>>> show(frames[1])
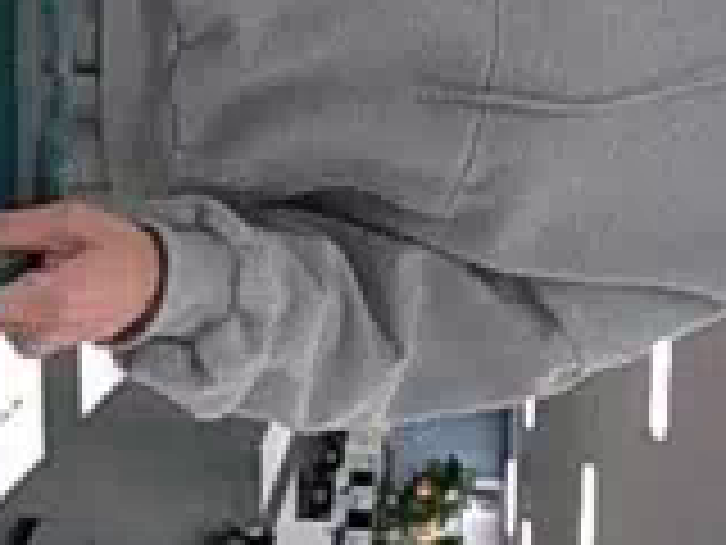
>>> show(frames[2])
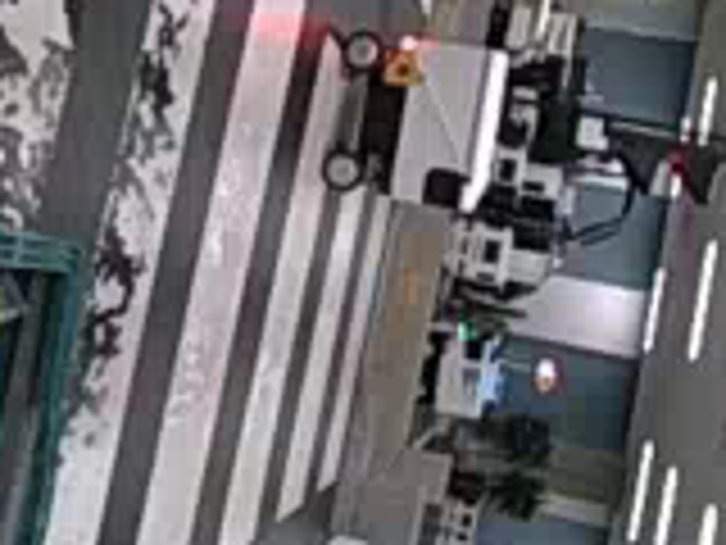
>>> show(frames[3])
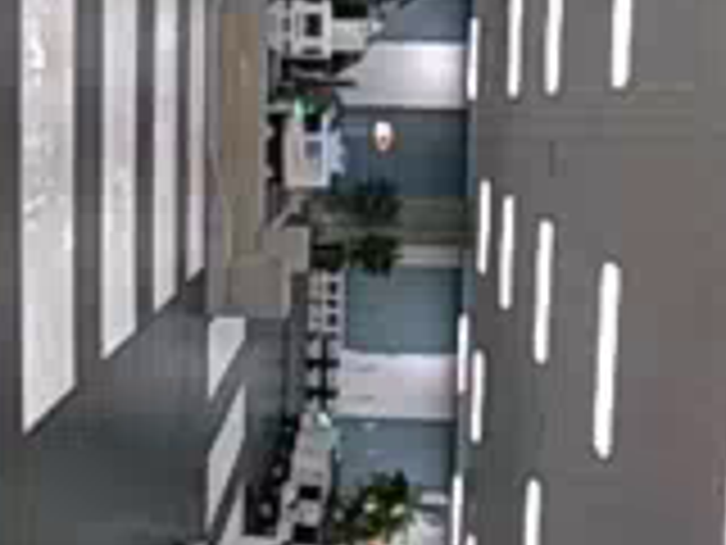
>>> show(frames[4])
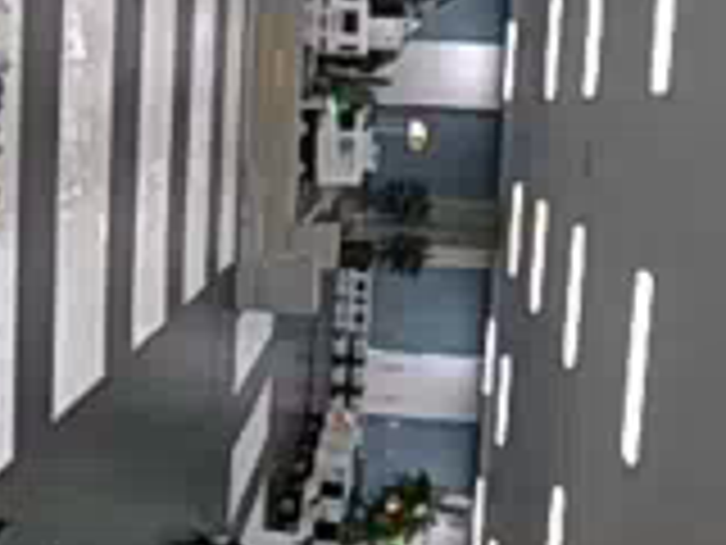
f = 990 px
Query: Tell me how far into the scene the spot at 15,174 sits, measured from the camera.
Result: 106.6 inches
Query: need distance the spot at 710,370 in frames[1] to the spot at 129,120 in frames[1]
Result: 217.0 inches
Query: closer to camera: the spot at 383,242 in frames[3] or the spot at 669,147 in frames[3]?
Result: the spot at 669,147 in frames[3]
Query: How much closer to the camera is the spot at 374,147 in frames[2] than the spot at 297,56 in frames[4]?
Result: 133.6 inches
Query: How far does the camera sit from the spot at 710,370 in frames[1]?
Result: 225.3 inches
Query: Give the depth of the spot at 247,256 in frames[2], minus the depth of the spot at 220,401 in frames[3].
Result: -152.8 inches
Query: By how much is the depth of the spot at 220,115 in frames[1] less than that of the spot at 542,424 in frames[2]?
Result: 510.6 inches
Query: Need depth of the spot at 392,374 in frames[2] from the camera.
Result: 287.7 inches
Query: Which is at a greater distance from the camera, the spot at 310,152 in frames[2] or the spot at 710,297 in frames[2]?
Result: the spot at 710,297 in frames[2]
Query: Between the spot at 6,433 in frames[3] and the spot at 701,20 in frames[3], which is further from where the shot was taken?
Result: the spot at 701,20 in frames[3]
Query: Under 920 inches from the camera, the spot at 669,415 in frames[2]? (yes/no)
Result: yes
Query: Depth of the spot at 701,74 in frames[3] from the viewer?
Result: 194.1 inches
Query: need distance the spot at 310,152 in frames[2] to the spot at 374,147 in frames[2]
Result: 16.7 inches
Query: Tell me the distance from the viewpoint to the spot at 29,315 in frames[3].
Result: 124.2 inches
